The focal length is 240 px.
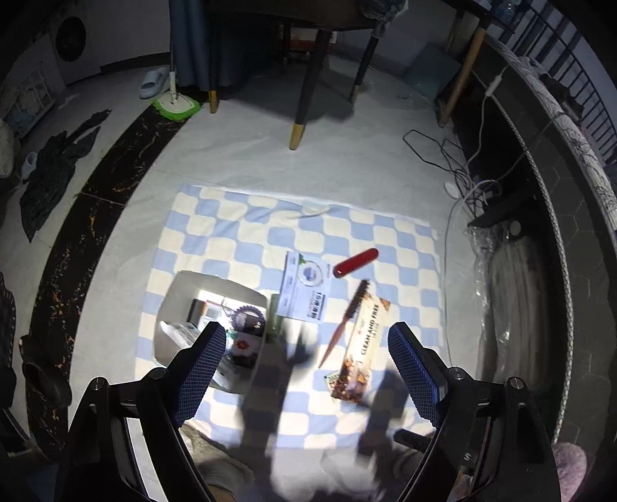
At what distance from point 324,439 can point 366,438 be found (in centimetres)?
12.7

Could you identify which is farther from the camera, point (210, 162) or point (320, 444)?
point (210, 162)

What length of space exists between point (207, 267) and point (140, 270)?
0.792 feet

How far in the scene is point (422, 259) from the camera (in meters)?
0.716

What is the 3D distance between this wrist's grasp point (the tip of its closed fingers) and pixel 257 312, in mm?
503

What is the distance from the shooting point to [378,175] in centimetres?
81.7

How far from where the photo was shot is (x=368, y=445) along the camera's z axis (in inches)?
20.38

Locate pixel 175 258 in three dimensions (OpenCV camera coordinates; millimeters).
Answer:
(-383, 6, 635)

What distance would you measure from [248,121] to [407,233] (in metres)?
0.754

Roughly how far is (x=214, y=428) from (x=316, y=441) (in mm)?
284

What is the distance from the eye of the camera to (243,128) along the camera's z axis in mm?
836

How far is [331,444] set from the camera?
0.515 metres

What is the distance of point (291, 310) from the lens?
0.618 m

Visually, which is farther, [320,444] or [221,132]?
[221,132]

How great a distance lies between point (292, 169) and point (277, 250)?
1.012 feet

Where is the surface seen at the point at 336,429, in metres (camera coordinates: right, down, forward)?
(0.085, 0.477, 0.532)

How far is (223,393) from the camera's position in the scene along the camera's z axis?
53.5 cm

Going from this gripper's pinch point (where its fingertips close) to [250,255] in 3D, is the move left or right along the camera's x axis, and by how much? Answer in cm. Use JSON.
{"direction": "left", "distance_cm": 15.3}

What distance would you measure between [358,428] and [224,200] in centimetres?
78.8

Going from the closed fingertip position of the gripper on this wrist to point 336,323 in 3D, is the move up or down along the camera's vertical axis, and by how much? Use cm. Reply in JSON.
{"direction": "down", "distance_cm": 14.6}

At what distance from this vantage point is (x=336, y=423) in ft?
1.763

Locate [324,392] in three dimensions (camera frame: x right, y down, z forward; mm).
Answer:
(52, 363, 563)

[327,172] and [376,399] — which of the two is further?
[327,172]

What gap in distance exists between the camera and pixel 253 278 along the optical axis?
25.20 inches

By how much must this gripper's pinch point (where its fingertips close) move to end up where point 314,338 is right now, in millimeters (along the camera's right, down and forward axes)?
(25, 181, 477)
